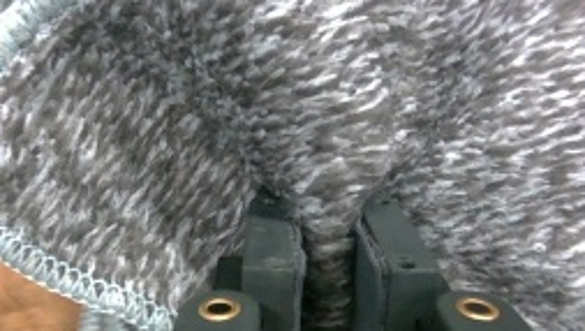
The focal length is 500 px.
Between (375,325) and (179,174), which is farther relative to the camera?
(179,174)

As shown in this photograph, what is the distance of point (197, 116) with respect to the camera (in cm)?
10.1

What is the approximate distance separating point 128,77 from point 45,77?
1.5 cm

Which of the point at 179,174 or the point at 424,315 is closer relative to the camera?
the point at 424,315

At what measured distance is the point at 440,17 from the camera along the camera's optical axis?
9.4cm

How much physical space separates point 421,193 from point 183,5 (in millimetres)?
58

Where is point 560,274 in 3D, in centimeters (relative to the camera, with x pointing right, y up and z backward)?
(5.1, -2.1, -9.6)

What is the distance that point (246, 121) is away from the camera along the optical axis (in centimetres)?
9.3

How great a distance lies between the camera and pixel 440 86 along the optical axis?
0.10 m

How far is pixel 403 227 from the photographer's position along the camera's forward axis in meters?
0.09

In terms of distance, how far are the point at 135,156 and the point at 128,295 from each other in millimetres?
30

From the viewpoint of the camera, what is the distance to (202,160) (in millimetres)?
104

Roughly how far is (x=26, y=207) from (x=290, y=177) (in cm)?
5.0

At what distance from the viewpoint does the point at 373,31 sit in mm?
89

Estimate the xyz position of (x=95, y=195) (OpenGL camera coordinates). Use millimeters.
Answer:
(-39, -6, -99)

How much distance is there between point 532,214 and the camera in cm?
9.9

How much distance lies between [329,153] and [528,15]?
0.150ft

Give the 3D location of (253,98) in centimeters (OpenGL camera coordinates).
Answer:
(-0.7, 1.2, -9.0)

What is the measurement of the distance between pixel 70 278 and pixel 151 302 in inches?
0.69

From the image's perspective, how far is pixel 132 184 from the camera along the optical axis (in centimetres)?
10.2
